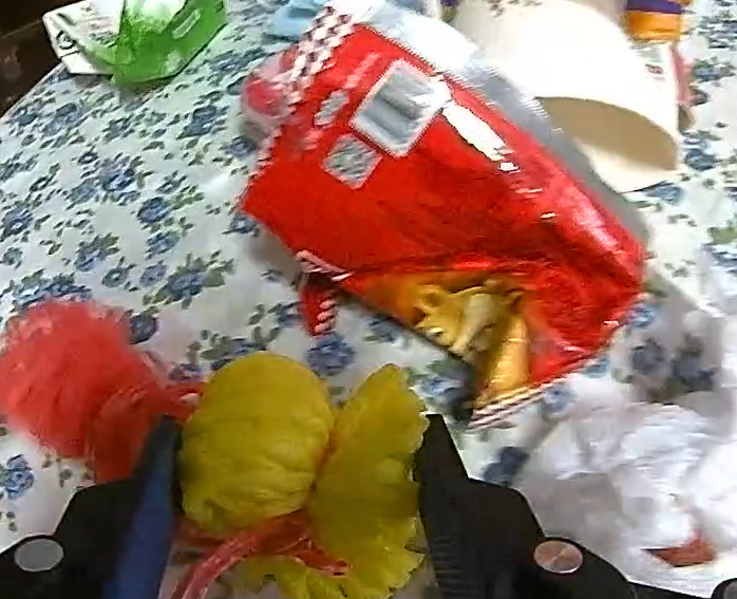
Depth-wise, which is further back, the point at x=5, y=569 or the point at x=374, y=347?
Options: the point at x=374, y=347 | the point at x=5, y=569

the point at x=374, y=347

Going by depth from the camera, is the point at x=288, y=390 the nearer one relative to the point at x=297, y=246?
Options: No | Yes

Yes

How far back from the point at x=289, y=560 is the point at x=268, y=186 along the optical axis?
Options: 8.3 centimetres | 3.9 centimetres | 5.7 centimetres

3.9 centimetres

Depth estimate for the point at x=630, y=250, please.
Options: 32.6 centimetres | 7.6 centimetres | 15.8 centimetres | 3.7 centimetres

15.8 centimetres

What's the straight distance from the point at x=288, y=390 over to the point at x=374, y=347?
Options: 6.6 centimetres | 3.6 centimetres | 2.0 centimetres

6.6 centimetres

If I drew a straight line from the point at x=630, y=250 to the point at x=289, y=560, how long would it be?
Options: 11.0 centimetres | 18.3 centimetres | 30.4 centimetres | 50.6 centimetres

11.0 centimetres

